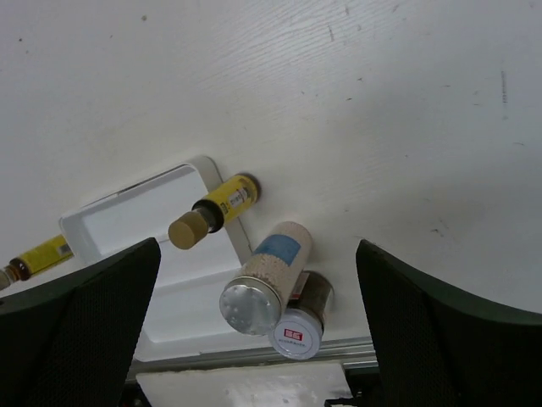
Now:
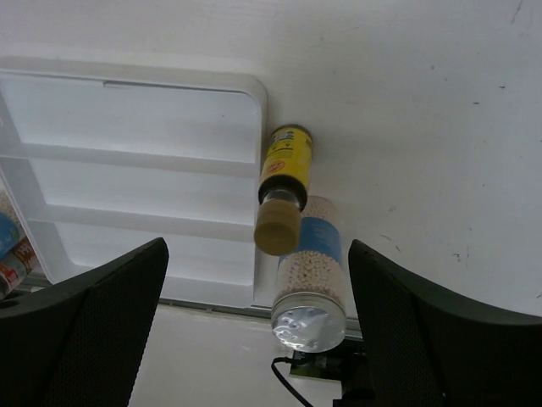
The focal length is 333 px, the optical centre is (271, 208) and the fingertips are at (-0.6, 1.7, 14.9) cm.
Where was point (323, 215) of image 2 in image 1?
[281, 232]
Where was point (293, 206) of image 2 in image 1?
[195, 212]
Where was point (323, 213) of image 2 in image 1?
[283, 230]
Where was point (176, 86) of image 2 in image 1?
[151, 178]
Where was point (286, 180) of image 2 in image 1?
[201, 202]
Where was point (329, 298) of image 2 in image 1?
[262, 282]
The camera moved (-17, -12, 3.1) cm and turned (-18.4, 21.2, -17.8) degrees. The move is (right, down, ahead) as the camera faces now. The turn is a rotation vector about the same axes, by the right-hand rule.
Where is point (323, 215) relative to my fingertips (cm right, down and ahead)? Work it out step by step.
Match in image 1: (281, 232)
Lens distortion: small
Corrected for the turn = (281, 232) rotated by (18.4, -21.2, 17.8) degrees = (162, 103)
Parallax in x = 162 - 323 = -161 px
Pixels from centre = 162 - 271 = -109 px
Depth = (focal length × move right - pixels from centre × move ahead) / parallax = (333 × (-17) - (-109) × 3.1) / (-161) = (-5661 - (-337.9)) / (-161) = -5323.1 / (-161) = 33.1 cm
Right of the camera = (x - centre x) × depth / focal length = (323 - 271) × 33.1 / 333 = 5.2 cm
Down from the camera = (y - centre y) × depth / focal length = (215 - 208) × 33.1 / 333 = 0.7 cm
Offset = (right, down, depth) - fingertips = (5.2, 0.7, 33.1) - (-0.6, 1.7, 14.9) = (5.8, -1.0, 18.2) cm
Between the fingers? no
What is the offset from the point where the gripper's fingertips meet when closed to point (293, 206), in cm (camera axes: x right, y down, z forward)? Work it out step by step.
Match in image 1: (195, 212)
Lens distortion: small
Corrected for the turn = (195, 212) rotated by (18.4, -21.2, 17.8) degrees = (58, 40)
Parallax in x = 58 - 293 = -235 px
Pixels from centre = 58 - 271 = -213 px
Depth = (focal length × move right - pixels from centre × move ahead) / parallax = (333 × (-17) - (-213) × 3.1) / (-235) = (-5661 - (-660.3)) / (-235) = -5000.7 / (-235) = 21.3 cm
Right of the camera = (x - centre x) × depth / focal length = (293 - 271) × 21.3 / 333 = 1.4 cm
Down from the camera = (y - centre y) × depth / focal length = (206 - 208) × 21.3 / 333 = -0.1 cm
Offset = (right, down, depth) - fingertips = (1.4, -0.1, 21.3) - (-0.6, 1.7, 14.9) = (2.0, -1.8, 6.4) cm
Between the fingers? no
